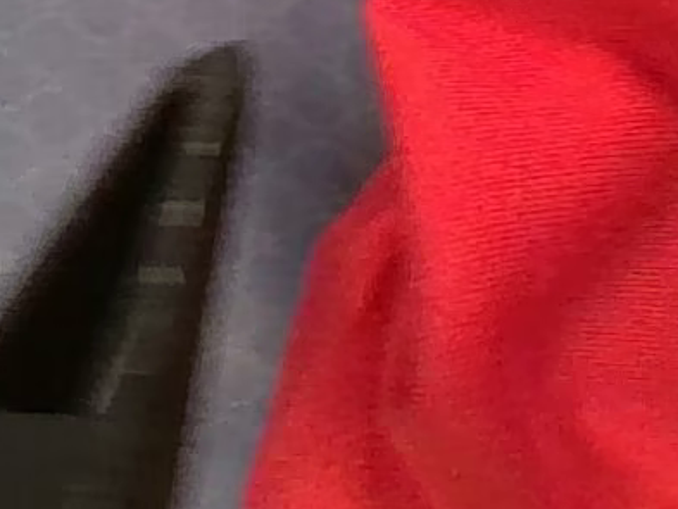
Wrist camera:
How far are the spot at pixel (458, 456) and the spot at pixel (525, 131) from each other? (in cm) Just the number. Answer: 4
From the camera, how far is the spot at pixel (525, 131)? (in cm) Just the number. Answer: 12
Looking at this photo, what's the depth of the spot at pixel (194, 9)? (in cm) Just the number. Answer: 14
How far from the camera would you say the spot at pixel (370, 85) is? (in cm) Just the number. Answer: 13
